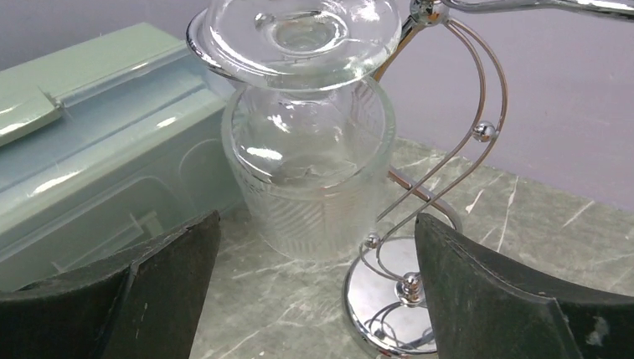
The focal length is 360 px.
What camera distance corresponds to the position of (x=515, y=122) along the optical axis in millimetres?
461

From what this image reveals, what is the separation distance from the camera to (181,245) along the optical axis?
0.375 ft

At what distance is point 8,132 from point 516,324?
410mm

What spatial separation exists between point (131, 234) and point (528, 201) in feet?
1.579

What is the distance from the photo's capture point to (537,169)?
0.475 m

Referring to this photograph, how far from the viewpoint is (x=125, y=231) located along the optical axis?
1.285 feet

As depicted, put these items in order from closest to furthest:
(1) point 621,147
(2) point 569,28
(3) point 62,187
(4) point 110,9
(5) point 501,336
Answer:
(5) point 501,336
(3) point 62,187
(2) point 569,28
(1) point 621,147
(4) point 110,9

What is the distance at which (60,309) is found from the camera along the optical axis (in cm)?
6.5

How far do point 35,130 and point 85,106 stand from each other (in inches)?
1.94

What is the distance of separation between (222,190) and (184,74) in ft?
0.489

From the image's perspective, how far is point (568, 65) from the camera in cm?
38.5

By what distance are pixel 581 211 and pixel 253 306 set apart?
1.363 ft

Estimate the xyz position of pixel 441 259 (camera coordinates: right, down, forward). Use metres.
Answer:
(0.039, 0.025, 0.112)

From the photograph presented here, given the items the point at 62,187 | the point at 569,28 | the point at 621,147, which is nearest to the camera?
the point at 62,187

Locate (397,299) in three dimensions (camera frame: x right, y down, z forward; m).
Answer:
(0.086, 0.128, 0.385)

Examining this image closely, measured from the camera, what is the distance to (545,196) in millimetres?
463

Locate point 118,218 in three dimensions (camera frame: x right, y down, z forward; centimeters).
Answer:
(-20.2, 4.0, 37.7)

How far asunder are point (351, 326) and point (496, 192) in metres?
0.266

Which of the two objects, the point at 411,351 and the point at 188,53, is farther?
the point at 188,53

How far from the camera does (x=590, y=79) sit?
1.244 ft

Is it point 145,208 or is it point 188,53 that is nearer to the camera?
point 145,208

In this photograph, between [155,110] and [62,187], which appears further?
[155,110]

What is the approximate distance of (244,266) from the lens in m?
0.454
